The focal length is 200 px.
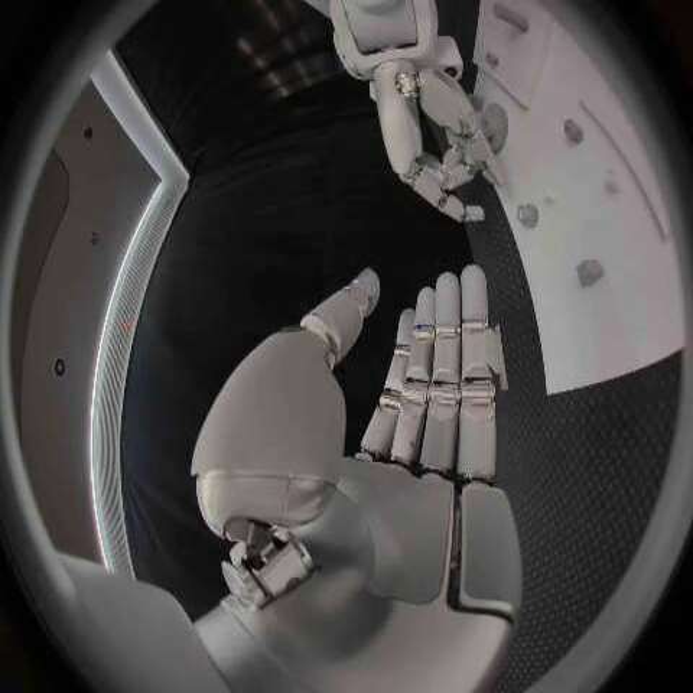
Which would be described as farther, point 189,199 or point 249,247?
point 189,199

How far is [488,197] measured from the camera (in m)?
0.236

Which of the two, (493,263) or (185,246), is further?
(185,246)

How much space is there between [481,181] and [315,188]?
69.5 centimetres

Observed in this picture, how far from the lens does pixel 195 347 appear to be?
0.688 meters

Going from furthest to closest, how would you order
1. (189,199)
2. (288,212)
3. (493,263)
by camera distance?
1. (189,199)
2. (288,212)
3. (493,263)

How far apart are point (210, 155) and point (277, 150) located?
0.721m

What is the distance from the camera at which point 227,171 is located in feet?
3.293

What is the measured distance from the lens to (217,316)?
0.701 meters

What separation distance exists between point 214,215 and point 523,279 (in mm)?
1386

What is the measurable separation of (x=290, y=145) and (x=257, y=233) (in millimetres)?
543

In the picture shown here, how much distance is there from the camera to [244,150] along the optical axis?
1001 mm

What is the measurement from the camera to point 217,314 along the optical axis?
70.5cm

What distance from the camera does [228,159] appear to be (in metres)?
1.023

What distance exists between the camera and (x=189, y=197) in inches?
44.59

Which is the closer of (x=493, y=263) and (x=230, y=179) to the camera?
(x=493, y=263)

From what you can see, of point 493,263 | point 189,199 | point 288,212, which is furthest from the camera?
point 189,199

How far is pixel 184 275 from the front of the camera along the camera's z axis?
0.844m

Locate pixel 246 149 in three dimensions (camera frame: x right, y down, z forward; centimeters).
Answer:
(-73.4, -111.2, 99.9)

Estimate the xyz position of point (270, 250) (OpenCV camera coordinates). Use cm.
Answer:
(-31.9, -30.8, 71.4)

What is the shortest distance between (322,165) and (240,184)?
556mm

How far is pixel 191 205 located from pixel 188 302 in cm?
86.4

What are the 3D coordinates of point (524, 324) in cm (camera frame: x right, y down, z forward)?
(21.8, -2.3, 18.9)
